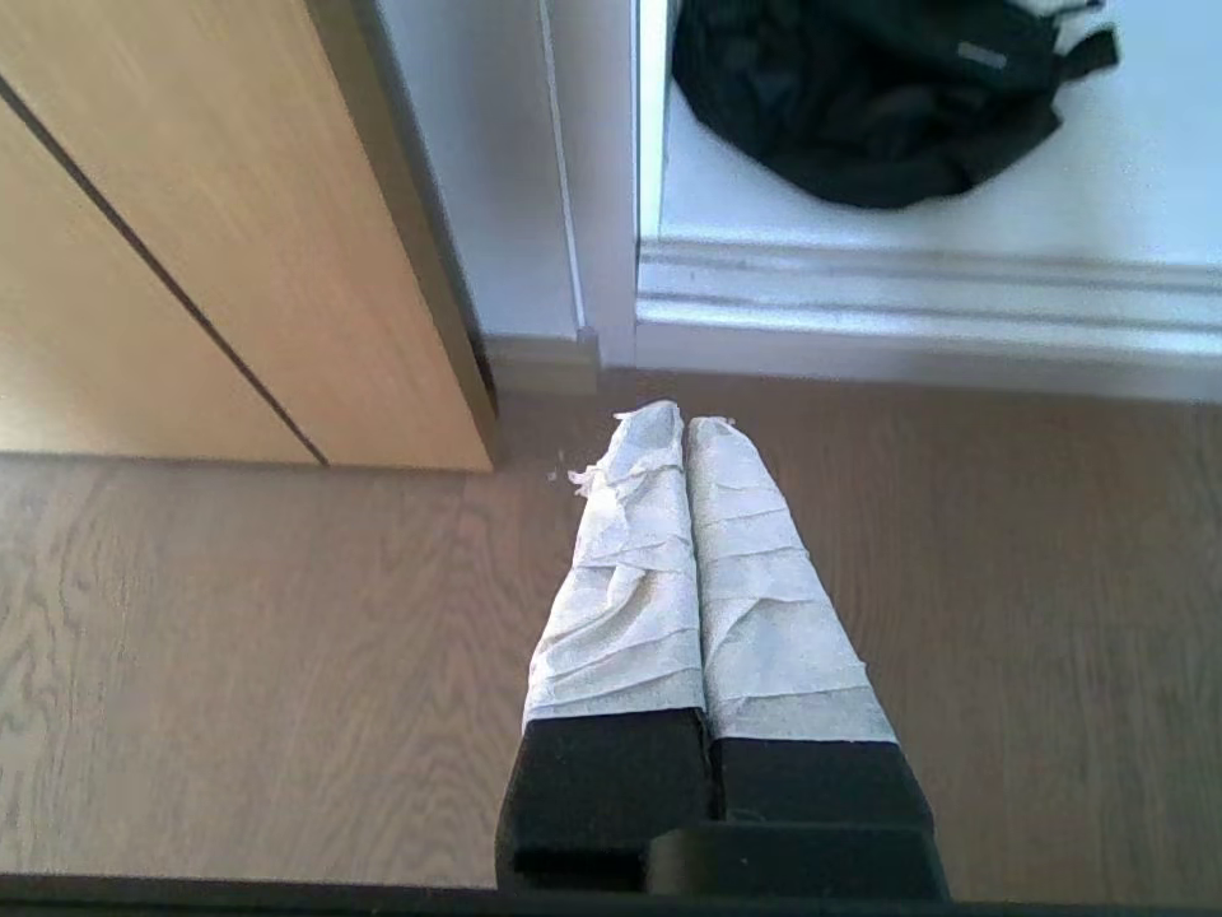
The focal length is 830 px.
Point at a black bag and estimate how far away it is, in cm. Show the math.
Location: (881, 97)
Endpoints: (690, 104), (1052, 104)
Apparent size = 1052 - 690 = 362 px
Actual size ~ 33.4 cm
Distance from the camera = focal length * actual size / apparent size = 830 * 33.4 / 362 = 76.6 cm
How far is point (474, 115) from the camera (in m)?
0.513
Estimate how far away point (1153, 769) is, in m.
0.656
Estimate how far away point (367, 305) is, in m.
0.507
